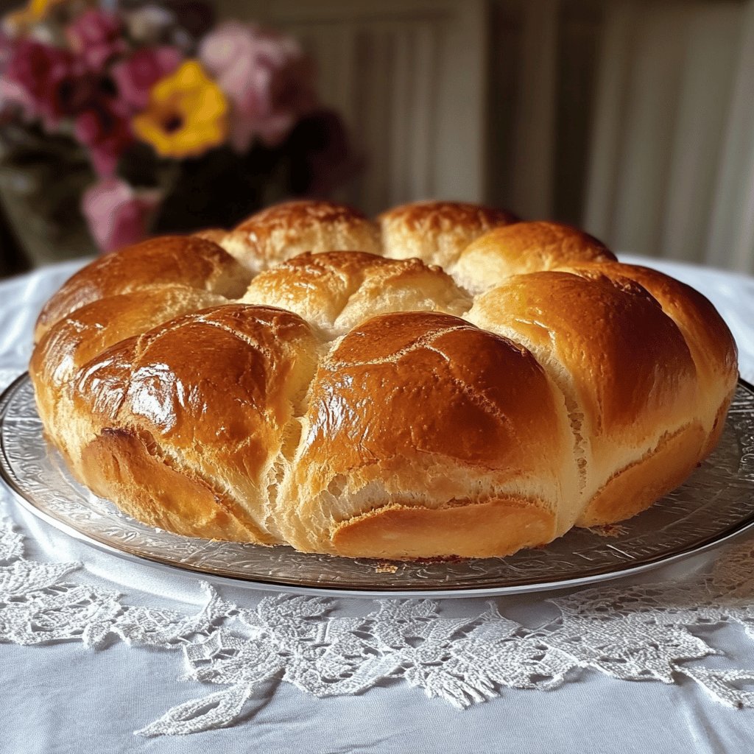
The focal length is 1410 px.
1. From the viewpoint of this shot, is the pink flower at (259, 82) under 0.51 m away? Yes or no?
no
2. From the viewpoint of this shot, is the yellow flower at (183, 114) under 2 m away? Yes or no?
yes
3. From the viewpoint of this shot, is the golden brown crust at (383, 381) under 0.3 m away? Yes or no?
no
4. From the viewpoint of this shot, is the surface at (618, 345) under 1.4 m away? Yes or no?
yes
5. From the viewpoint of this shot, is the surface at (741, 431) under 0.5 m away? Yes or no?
no
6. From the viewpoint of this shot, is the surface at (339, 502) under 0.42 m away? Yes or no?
no
